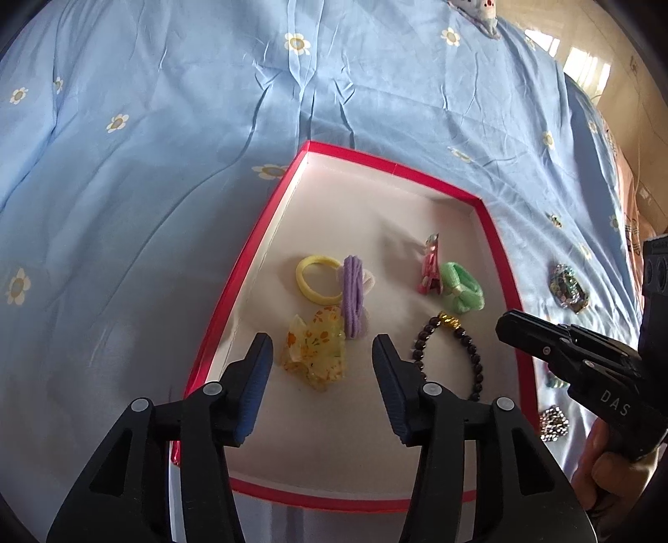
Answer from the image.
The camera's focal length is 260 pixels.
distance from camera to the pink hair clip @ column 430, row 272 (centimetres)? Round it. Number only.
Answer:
18
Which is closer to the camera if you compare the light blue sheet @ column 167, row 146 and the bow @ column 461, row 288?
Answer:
bow
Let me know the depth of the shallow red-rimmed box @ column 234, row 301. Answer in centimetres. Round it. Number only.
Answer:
14
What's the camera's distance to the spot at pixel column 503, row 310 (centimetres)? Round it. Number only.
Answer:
18
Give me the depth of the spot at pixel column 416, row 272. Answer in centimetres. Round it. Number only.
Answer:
20
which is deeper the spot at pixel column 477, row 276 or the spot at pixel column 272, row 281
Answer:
spot at pixel column 477, row 276
